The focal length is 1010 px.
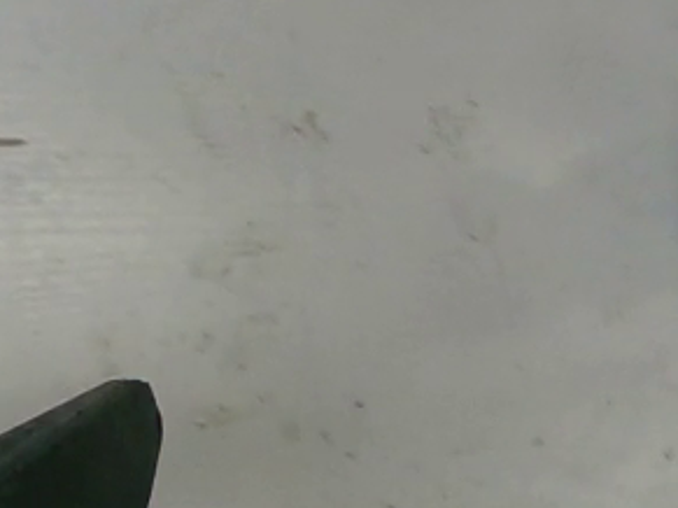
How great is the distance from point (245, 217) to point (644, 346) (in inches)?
8.44

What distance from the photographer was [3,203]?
42.5 centimetres

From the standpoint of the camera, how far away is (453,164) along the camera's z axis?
1.576 feet

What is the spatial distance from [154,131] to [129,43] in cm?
3.8

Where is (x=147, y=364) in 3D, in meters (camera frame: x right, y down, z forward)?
(-0.078, 0.047, 0.437)

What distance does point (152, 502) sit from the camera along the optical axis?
435 millimetres

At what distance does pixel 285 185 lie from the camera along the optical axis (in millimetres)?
457

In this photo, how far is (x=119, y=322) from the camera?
1.428 feet

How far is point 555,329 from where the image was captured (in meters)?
0.492

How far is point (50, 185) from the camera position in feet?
1.410

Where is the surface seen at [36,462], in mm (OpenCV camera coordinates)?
(-32, 23, 114)

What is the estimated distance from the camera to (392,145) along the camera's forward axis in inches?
18.59

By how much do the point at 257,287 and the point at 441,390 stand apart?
9.9 cm

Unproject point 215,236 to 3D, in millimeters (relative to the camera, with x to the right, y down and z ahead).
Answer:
(-51, -7, 447)

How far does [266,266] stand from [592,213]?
0.169 meters

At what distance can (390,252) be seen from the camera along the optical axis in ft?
1.540

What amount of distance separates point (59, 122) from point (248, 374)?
13.0 cm

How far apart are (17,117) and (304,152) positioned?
4.65 inches
